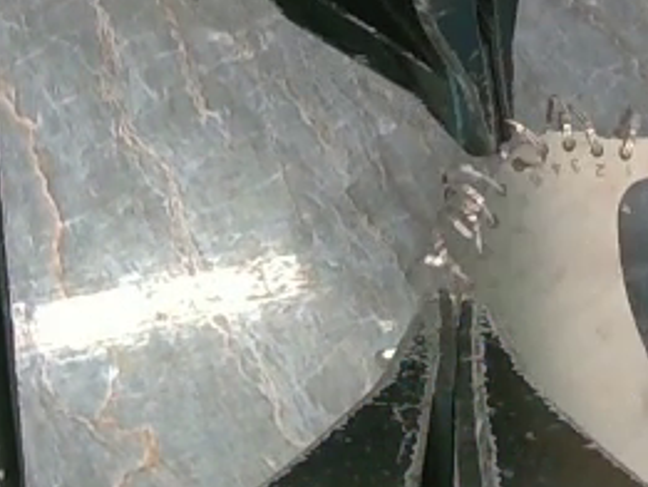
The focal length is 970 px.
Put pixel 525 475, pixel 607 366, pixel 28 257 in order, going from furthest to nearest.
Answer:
1. pixel 28 257
2. pixel 607 366
3. pixel 525 475

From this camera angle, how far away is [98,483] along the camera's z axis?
0.331 meters

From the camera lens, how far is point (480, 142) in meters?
0.276

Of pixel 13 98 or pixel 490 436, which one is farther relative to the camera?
pixel 13 98

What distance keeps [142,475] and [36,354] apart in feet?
0.182

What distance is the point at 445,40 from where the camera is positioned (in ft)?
0.747

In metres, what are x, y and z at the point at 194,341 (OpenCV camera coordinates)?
(-0.042, 0.033, 0.341)

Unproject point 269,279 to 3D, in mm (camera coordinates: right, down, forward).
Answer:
(-18, 12, 345)

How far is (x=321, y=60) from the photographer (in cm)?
36.7

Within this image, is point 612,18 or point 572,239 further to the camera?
point 612,18

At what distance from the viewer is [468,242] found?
333 mm

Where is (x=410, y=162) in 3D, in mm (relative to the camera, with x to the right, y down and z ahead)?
(32, -29, 353)

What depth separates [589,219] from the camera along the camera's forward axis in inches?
13.06

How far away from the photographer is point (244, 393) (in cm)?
33.5

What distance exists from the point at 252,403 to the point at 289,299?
1.46 inches

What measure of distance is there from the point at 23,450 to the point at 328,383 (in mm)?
101

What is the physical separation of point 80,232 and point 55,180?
2.2cm

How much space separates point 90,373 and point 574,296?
16.5 centimetres

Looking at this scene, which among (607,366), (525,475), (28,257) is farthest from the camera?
(28,257)

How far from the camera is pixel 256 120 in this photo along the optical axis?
1.189 ft

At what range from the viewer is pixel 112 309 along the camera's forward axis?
1.138 feet

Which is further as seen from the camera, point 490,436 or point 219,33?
point 219,33
